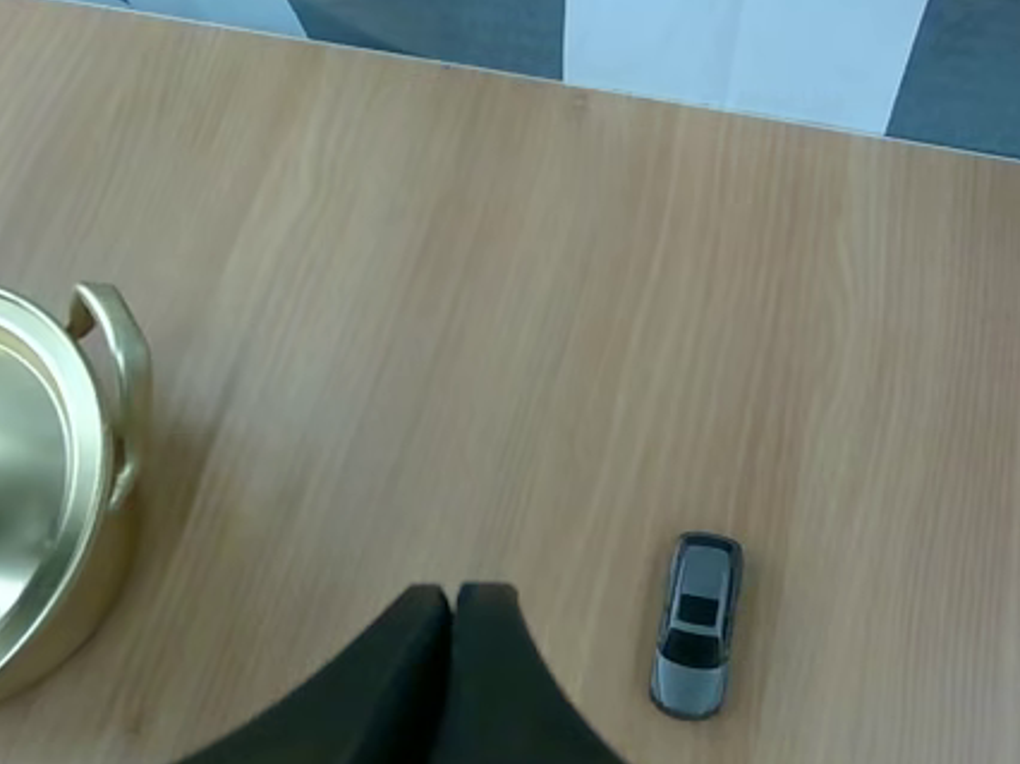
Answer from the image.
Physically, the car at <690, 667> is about 7 cm in length.
